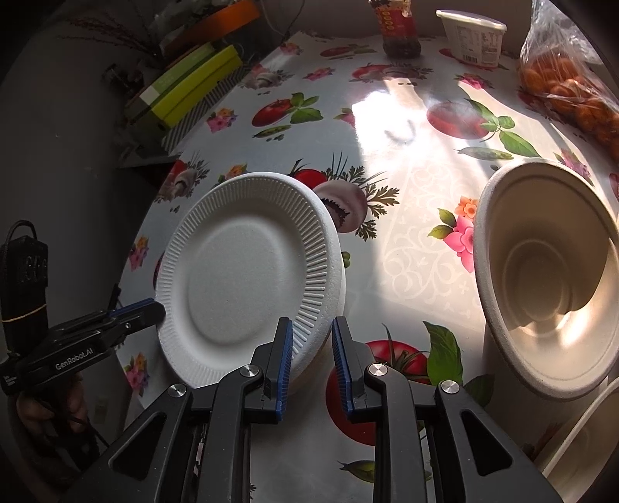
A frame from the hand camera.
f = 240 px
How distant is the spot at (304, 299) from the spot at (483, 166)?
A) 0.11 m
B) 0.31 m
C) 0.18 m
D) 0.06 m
C
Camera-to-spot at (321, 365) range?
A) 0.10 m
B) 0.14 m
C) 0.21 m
B
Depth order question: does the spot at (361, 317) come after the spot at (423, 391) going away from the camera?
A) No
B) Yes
B
